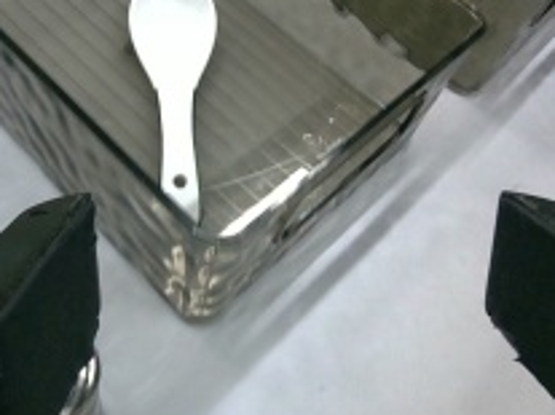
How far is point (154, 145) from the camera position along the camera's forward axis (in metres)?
0.261

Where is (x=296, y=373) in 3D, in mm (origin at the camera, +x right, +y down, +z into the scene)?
(7, 63, 224)

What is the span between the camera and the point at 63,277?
0.083 metres

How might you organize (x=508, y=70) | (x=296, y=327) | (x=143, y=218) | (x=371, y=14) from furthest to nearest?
(x=508, y=70), (x=371, y=14), (x=296, y=327), (x=143, y=218)

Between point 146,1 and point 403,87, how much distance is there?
132 mm

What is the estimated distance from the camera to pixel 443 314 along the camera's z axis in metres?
0.249

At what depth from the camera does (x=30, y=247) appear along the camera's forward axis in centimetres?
7.8

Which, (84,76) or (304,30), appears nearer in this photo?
(84,76)

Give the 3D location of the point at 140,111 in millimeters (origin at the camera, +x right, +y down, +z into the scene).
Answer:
(-65, -46, 270)

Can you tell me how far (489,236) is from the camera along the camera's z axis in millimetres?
273

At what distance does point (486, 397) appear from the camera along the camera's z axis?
9.21 inches

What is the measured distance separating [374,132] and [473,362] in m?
0.107

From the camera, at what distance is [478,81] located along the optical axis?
1.015ft

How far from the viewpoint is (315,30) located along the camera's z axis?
298 mm

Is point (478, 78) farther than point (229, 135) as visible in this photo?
Yes

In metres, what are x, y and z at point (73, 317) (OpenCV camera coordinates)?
(-0.031, 0.017, 0.087)

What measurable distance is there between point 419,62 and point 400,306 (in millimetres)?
109

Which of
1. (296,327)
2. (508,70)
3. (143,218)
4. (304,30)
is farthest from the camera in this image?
(508,70)

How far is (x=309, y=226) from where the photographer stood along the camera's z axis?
9.69 inches

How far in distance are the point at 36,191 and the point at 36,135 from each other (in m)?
0.030

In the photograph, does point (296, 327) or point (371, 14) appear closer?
point (296, 327)

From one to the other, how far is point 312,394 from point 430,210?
0.345 feet
